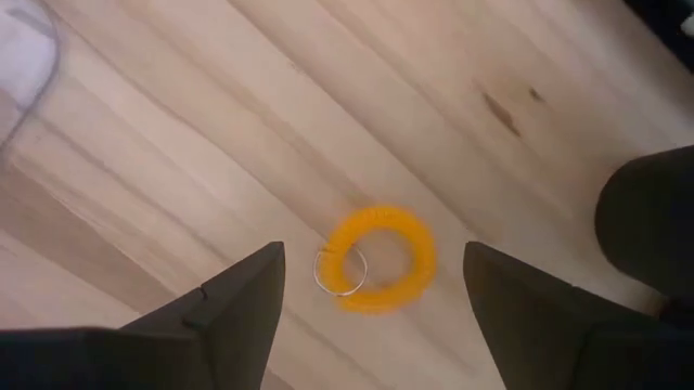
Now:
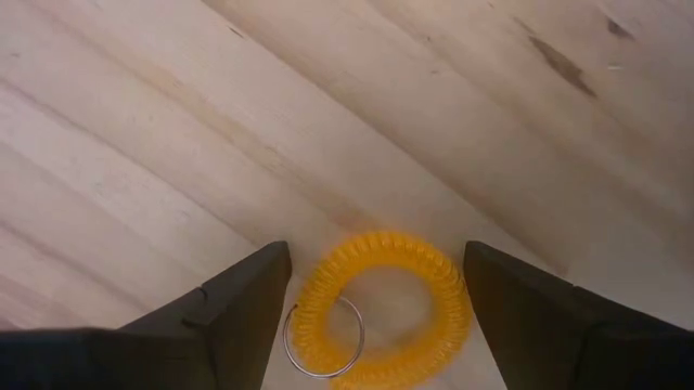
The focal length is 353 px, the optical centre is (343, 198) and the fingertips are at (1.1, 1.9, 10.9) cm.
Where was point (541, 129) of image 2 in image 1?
[485, 152]
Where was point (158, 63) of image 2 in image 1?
[244, 86]
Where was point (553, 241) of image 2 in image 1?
[485, 222]
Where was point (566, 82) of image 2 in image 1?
[502, 125]
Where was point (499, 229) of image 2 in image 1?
[449, 211]
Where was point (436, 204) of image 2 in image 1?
[410, 190]
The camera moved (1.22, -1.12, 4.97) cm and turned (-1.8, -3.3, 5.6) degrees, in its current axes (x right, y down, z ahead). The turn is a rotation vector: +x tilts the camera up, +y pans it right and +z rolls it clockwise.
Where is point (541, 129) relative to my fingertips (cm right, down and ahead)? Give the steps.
In image 1: (485, 152)
Lens distortion: small
With the camera's turn undone = (485, 152) rotated by (1.8, 3.3, -5.6) degrees = (504, 124)
Shift in x = 504 - 541 = -37 px
Pixels from centre = 504 - 343 = 161 px
Depth = (focal length · move right - pixels from centre · move ahead) / shift = (353 · 1.22 - 161 · 4.97) / (-37) = (430.66 - 800.17) / (-37) = -369.51 / (-37) = 10.0 cm
Right of the camera = (x - centre x) · depth / focal length = (541 - 343) · 10.0 / 353 = 5.6 cm
Down from the camera = (y - centre y) · depth / focal length = (129 - 198) · 10.0 / 353 = -2.0 cm
From the fingertips = (right, down, depth) - fingertips = (5.6, -2.0, 10.0) - (1.1, 1.9, 10.9) = (4.5, -3.9, -0.9) cm
Between the fingers? no
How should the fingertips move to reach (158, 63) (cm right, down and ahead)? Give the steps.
In image 1: (244, 86)
Lens distortion: small
With the camera's turn undone = (244, 86) rotated by (1.8, 3.3, -5.6) degrees = (254, 85)
Shift in x = 254 - 158 = 96 px
Pixels from centre = 254 - 343 = -89 px
Depth = (focal length · move right - pixels from centre · move ahead) / shift = (353 · 1.22 - (-89) · 4.97) / 96 = (430.66 - (-442.33)) / 96 = 872.99 / 96 = 9.1 cm
Right of the camera = (x - centre x) · depth / focal length = (158 - 343) · 9.1 / 353 = -4.8 cm
Down from the camera = (y - centre y) · depth / focal length = (63 - 198) · 9.1 / 353 = -3.5 cm
From the fingertips = (right, down, depth) - fingertips = (-4.8, -3.5, 9.1) - (1.1, 1.9, 10.9) = (-5.9, -5.4, -1.8) cm
Between the fingers? no
